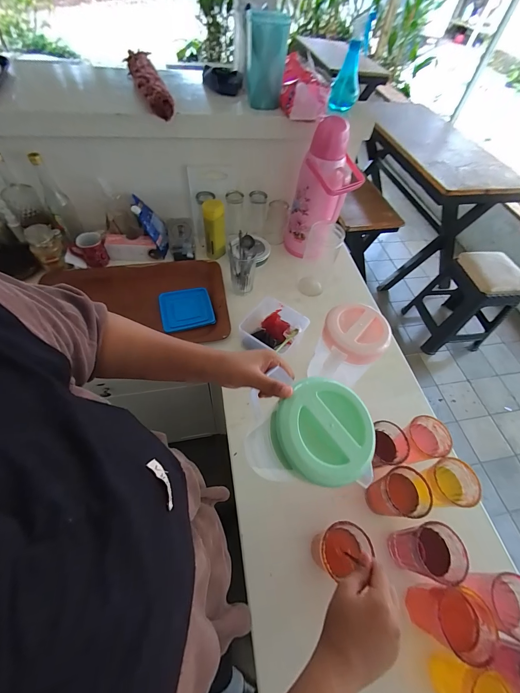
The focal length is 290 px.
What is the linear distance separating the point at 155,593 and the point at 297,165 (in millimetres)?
976

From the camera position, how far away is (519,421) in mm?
1503

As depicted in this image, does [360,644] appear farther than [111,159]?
No

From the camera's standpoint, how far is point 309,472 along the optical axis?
33.2 cm

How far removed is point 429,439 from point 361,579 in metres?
0.310

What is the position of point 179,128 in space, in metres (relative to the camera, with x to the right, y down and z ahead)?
(-0.205, -0.562, 0.715)

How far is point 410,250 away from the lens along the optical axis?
2.245 metres

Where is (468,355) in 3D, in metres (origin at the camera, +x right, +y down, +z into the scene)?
(1.254, 0.047, 1.743)

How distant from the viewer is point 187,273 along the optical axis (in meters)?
0.891

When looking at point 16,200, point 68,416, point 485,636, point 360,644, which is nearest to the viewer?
point 68,416

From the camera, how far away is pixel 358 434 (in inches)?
14.09

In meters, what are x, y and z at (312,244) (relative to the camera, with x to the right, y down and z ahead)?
(0.153, -0.295, 0.818)

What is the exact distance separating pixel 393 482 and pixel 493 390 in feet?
4.864

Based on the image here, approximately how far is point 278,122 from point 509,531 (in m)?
1.752

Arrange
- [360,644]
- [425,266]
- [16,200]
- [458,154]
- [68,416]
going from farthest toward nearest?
[425,266], [458,154], [16,200], [360,644], [68,416]

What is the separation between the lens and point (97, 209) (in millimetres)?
847

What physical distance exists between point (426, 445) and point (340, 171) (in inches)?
27.84

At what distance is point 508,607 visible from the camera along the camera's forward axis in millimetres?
466

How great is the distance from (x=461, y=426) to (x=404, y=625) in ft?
4.079

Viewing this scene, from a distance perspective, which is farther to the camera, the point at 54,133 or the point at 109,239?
the point at 109,239

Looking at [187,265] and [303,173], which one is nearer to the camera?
[303,173]

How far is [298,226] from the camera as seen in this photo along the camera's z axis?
0.904 meters

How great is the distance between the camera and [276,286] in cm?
89.4
